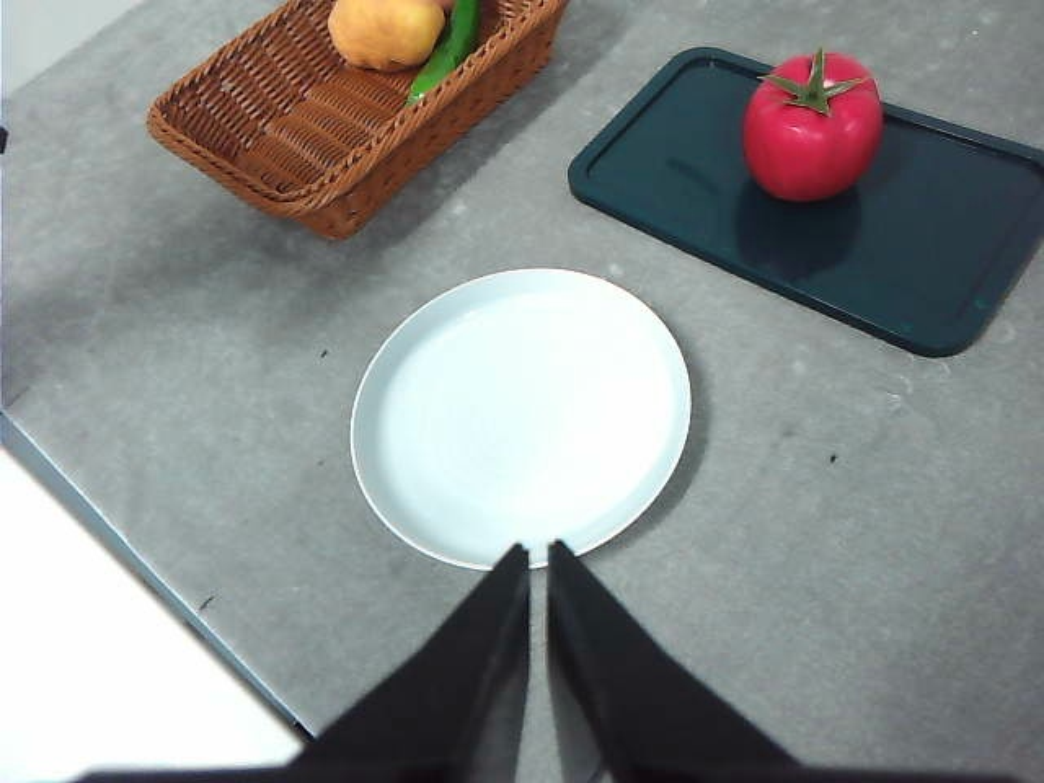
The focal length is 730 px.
As far as I can tell, the orange-yellow fruit is 0.521 m from the camera.
The z-distance from the camera to the glossy red tomato is 0.397 m.
The breadth of the empty white plate is about 0.186 m.
For the brown wicker basket versus the dark flat tray, closer to the camera is the dark flat tray.
The empty white plate lies at roughly 0.409 m from the camera.
